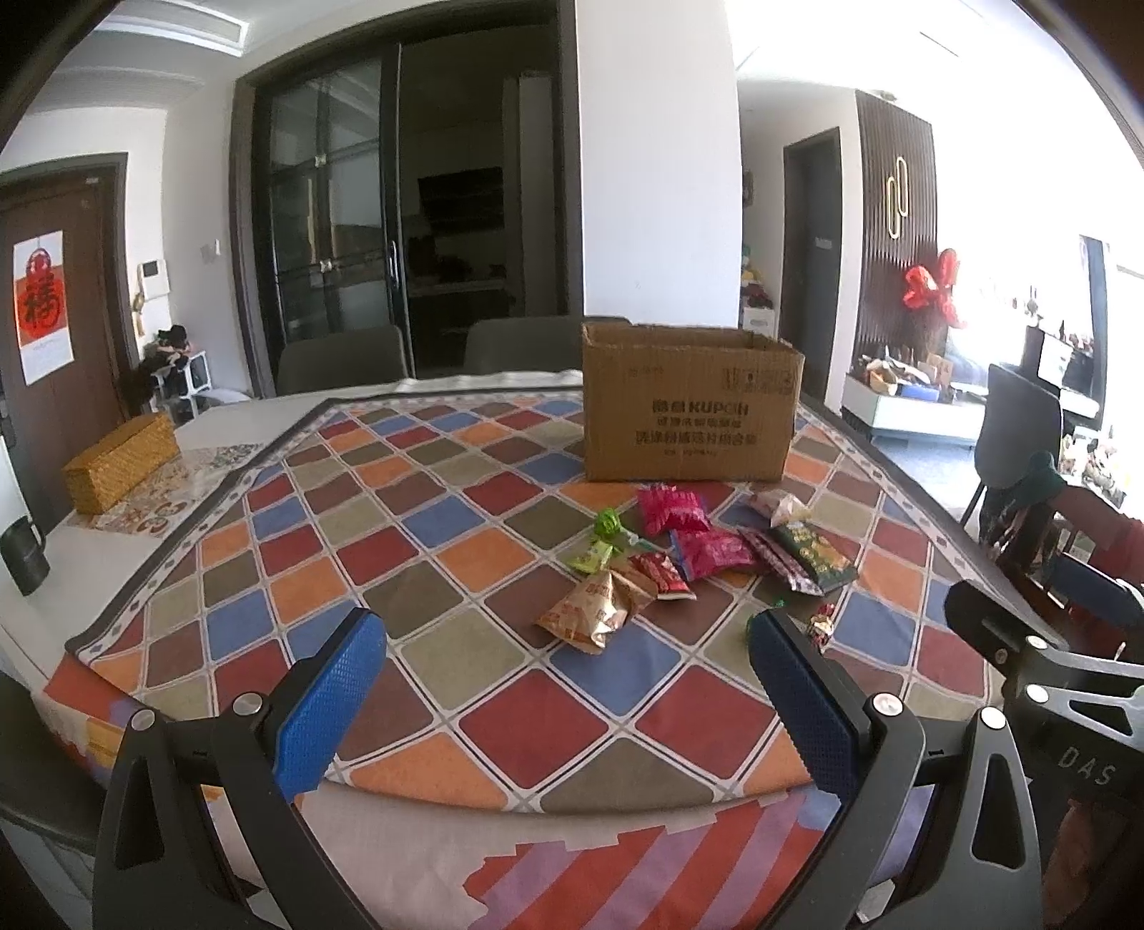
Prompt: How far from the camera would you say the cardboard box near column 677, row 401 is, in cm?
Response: Looking through the camera, the cardboard box near column 677, row 401 is about 42.6cm away.

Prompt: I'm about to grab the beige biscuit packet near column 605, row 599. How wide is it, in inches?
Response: A grasp on the beige biscuit packet near column 605, row 599 requires a jaw opening of about 1.6in.

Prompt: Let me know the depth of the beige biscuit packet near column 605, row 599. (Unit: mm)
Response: Along the camera's viewing axis, the beige biscuit packet near column 605, row 599 is 279mm out.

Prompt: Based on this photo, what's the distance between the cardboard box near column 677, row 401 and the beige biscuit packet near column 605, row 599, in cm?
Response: Between the cardboard box near column 677, row 401 and the beige biscuit packet near column 605, row 599, the distance is 23.2cm.

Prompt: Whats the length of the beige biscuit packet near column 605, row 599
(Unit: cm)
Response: End to end, the beige biscuit packet near column 605, row 599 spans about 5.8cm.

